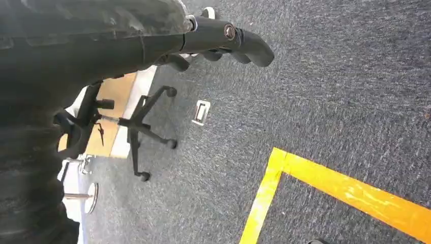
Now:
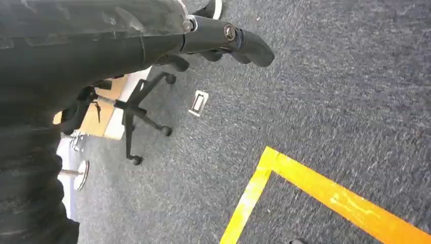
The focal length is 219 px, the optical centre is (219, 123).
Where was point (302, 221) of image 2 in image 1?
[319, 220]
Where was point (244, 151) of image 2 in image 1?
[252, 155]
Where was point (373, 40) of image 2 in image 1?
[368, 29]
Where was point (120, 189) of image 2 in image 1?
[130, 208]
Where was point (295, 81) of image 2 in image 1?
[295, 79]
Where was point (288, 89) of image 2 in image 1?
[289, 87]
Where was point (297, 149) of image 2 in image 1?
[305, 147]
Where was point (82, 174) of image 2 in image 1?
[92, 197]
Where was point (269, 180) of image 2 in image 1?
[280, 182]
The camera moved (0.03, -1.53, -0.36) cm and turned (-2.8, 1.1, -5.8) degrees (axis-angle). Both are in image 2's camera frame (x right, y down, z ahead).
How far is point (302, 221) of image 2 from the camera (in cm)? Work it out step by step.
Match in image 1: (319, 220)
Lens distortion: small
Without the rotation = (319, 220) rotated by (2.8, -1.1, 5.8) degrees = (302, 216)
Disparity in y = 216 − 221 = -5 px, too small to triangulate
Estimated depth ≈ 59.1 cm
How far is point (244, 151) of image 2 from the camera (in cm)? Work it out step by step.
Match in image 1: (252, 155)
Lens distortion: small
Without the rotation = (252, 155) rotated by (2.8, -1.1, 5.8) degrees = (245, 147)
Disparity in y = 147 − 151 = -4 px, too small to triangulate
Estimated depth ≈ 78.3 cm
